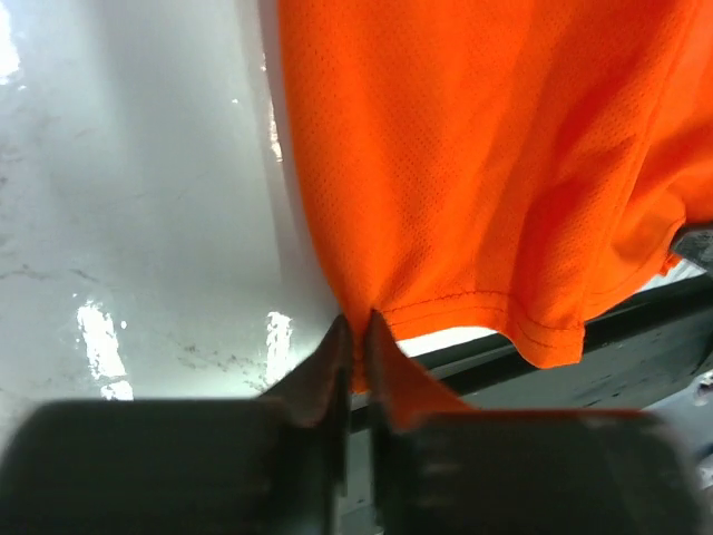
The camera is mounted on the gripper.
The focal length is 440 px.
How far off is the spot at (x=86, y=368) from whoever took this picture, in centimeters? 11.7cm.
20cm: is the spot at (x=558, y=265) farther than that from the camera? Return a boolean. False
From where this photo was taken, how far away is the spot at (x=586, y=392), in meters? 0.292m.
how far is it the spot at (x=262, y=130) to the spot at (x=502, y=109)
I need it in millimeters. 71mm.
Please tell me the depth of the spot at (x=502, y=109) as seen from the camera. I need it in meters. 0.128m.
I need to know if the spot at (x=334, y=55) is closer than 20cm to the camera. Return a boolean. True
